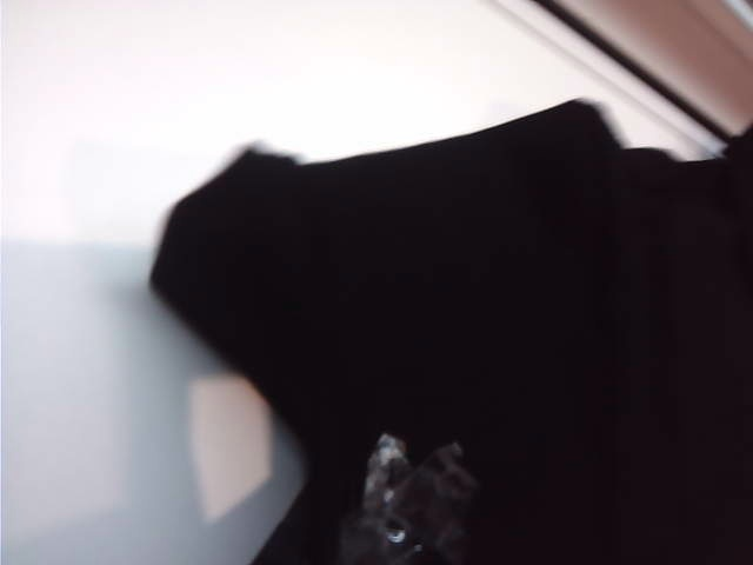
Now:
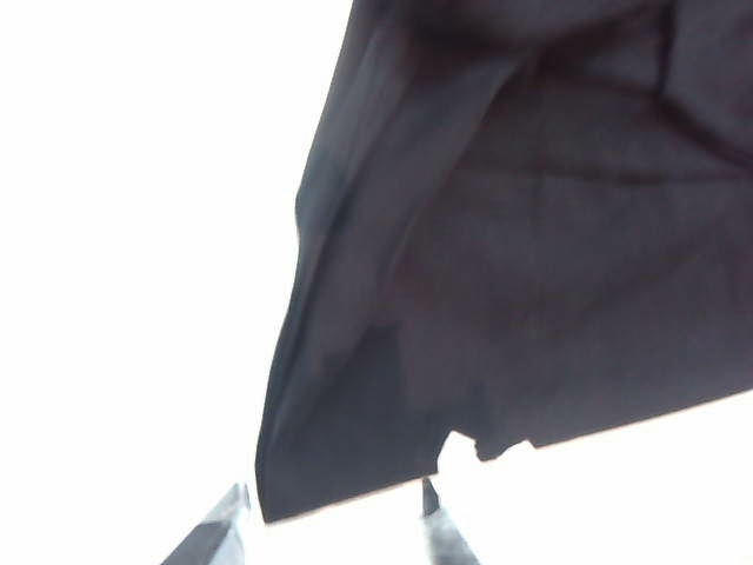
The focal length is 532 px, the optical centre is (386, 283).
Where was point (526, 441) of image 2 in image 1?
out of view
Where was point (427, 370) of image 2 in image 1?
out of view
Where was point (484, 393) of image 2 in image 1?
out of view
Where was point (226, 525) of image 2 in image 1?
on the gripper
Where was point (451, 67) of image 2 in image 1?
out of view
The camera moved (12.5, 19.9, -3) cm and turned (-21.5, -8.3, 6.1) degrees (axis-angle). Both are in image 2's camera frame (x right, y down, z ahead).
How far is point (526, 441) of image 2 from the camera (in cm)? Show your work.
In image 1: out of view, so can't triangulate
Depth by eye ≈ 24.5 cm
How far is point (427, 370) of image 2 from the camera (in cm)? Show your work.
In image 1: out of view, so can't triangulate
Depth by eye ≈ 22.4 cm
